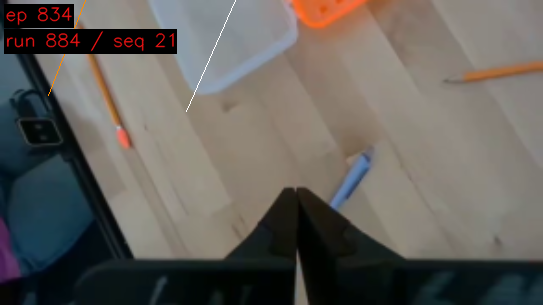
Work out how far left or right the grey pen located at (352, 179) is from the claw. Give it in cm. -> right: 7.4
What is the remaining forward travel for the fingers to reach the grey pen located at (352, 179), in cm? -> 16.1
